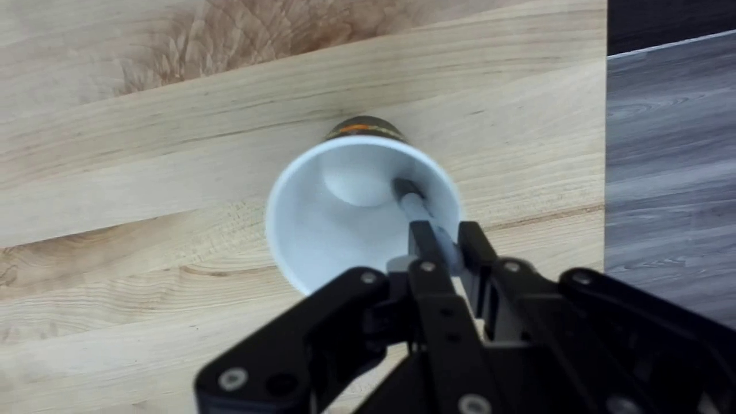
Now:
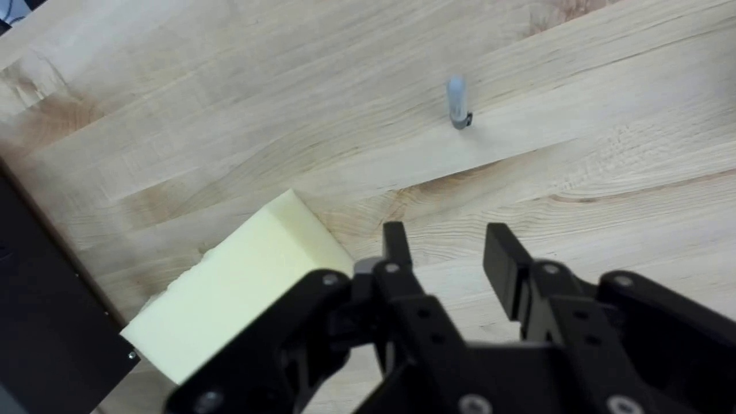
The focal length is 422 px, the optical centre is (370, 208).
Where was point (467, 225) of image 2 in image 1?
[96, 294]
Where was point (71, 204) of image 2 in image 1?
out of view
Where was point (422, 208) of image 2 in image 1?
[38, 272]
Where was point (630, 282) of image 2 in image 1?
on the gripper
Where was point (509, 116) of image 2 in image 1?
[120, 177]
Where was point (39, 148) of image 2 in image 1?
out of view
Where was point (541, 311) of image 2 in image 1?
on the gripper
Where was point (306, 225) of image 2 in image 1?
out of view
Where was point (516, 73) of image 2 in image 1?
[120, 132]
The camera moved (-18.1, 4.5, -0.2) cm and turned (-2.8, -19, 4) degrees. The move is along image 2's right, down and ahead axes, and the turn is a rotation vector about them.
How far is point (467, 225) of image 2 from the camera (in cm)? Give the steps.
Same point in image 1: (96, 294)
Lens distortion: small
Without the rotation = (96, 294) rotated by (2.8, 19, -4) degrees = (271, 274)
Shift in x = 271 - 467 = -196 px
Pixels from centre = 271 - 370 = -99 px
Depth = (focal length × move right - pixels from centre × move ahead) / shift = (422 × (-18.1) - (-99) × (-0.2)) / (-196) = (-7638.2 - 19.8) / (-196) = -7658 / (-196) = 39.1 cm
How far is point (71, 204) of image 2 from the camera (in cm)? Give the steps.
Same point in image 1: out of view, so can't triangulate
Estimated depth ≈ 51.5 cm
